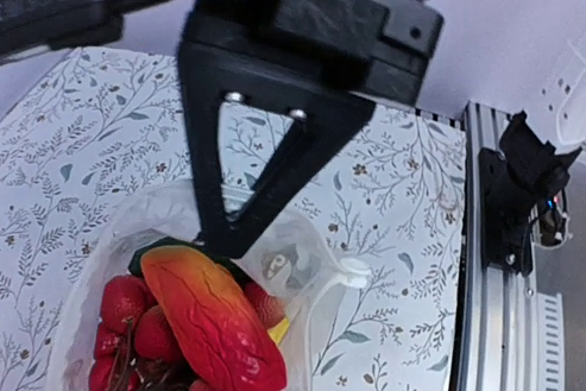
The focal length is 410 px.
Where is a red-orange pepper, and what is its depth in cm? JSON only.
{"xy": [228, 347], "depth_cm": 21.1}
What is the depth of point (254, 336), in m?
0.219
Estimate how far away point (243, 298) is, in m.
0.231
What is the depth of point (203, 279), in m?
0.227
